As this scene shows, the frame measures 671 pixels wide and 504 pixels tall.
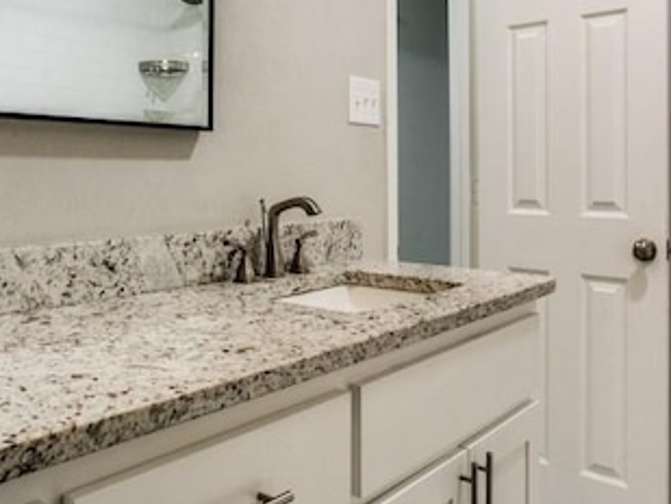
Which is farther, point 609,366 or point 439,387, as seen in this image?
point 609,366

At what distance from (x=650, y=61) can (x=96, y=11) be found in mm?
1578

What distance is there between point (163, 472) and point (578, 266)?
69.7 inches

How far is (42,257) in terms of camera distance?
103cm

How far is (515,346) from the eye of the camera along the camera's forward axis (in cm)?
137

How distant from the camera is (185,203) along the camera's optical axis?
52.5 inches

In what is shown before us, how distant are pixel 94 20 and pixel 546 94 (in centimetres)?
152

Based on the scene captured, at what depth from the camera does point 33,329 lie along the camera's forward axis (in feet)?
2.93

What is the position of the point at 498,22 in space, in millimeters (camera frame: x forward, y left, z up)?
(2255, -513, 746)

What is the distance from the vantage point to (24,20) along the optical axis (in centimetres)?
98

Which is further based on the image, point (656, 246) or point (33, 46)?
point (656, 246)

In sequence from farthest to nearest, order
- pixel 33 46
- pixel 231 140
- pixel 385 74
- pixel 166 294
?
pixel 385 74 → pixel 231 140 → pixel 166 294 → pixel 33 46

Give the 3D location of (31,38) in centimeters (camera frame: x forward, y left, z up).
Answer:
(100, 49, 34)

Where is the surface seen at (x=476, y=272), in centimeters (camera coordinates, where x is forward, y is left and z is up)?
(158, -30, -4)

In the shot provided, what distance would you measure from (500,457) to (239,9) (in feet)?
3.32

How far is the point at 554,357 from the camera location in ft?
7.40

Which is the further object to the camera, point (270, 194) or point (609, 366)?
point (609, 366)

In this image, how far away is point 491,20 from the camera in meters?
2.27

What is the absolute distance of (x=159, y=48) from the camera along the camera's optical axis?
1223 millimetres

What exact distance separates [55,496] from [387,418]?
1.69ft

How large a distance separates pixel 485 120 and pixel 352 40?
2.29 ft

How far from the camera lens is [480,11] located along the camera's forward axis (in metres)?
2.30

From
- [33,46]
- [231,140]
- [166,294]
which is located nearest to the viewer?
[33,46]
